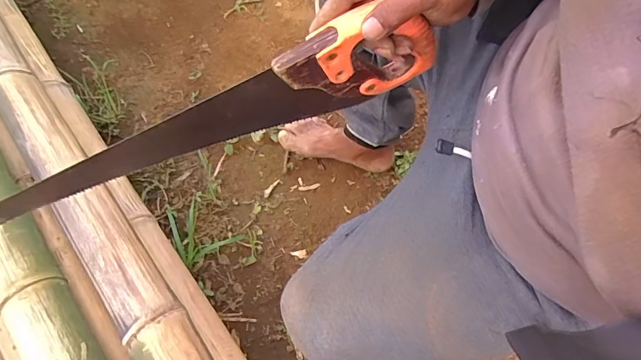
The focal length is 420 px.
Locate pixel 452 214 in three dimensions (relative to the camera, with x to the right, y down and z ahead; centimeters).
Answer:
(13.4, 3.5, 42.2)

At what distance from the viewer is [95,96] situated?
0.914m

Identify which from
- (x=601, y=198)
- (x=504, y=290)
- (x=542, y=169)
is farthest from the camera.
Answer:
(x=504, y=290)

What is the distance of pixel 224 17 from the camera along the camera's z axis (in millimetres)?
1026

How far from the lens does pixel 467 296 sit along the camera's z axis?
0.425m

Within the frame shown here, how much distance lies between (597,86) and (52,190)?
1.448ft

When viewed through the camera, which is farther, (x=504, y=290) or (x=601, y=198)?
(x=504, y=290)

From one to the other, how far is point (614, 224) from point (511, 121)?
0.424 ft

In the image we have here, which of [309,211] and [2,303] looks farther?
[309,211]

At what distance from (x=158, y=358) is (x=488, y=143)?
0.434m

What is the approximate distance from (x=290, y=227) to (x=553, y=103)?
0.569 metres

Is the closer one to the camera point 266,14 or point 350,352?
point 350,352

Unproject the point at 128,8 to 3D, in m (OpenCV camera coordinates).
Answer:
(-0.483, -0.432, 1.037)

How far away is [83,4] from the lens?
105.1 cm

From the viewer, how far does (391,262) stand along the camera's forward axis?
0.437 meters

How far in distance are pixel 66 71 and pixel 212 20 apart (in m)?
0.356

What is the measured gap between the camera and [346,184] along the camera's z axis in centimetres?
82.2

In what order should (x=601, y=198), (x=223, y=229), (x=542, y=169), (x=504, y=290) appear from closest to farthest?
(x=601, y=198), (x=542, y=169), (x=504, y=290), (x=223, y=229)

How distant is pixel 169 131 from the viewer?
380 mm

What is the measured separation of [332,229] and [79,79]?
67.7 cm

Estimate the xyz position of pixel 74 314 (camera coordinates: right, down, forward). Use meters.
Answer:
(-0.310, 0.170, 0.529)

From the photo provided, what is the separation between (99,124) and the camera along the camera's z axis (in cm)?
86.8

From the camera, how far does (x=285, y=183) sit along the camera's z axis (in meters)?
0.826
